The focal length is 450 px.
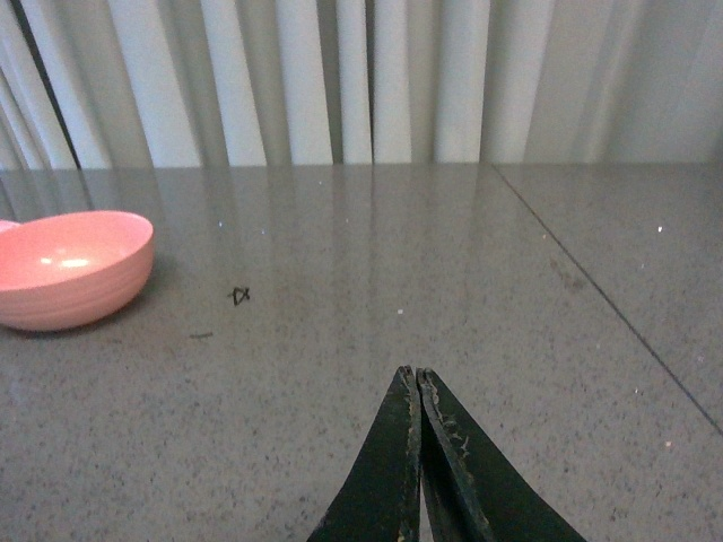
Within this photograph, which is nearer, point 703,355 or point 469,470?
point 469,470

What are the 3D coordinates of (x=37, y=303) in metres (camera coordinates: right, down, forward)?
(-0.213, 0.018, 0.292)

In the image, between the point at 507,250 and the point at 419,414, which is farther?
the point at 507,250

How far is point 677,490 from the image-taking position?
22.0 cm

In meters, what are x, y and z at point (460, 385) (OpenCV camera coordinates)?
(0.063, 0.070, 0.286)

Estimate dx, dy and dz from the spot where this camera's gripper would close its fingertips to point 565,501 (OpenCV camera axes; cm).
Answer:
(9.1, 8.7, 11.5)

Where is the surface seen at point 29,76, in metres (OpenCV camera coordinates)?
(-0.496, -0.300, 0.666)

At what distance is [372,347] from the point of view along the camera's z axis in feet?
1.05

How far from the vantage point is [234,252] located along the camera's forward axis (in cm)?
45.8

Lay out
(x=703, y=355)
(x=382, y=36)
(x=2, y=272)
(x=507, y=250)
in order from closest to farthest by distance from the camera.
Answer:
(x=703, y=355), (x=2, y=272), (x=507, y=250), (x=382, y=36)

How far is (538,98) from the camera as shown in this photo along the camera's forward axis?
709 millimetres

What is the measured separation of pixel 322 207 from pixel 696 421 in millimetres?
429

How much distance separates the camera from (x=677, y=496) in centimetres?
21.8

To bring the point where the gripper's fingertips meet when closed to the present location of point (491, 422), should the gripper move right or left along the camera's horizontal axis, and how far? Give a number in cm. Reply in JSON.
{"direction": "right", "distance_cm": 6.7}

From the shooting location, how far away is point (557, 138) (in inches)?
29.30

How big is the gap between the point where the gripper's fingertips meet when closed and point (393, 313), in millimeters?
257

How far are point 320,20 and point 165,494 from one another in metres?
0.64

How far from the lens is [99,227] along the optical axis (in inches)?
16.01

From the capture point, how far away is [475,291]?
38.4 centimetres

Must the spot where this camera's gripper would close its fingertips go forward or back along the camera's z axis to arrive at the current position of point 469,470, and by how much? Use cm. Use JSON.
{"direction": "back", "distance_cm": 3.3}

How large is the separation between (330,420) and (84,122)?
69.1 cm

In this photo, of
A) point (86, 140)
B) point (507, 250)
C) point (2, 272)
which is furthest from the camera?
point (86, 140)

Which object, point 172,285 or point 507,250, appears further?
point 507,250

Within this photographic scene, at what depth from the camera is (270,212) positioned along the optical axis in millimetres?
552

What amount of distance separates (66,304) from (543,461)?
31.3 centimetres

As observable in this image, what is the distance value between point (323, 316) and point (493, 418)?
15.1 centimetres

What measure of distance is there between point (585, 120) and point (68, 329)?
766 millimetres
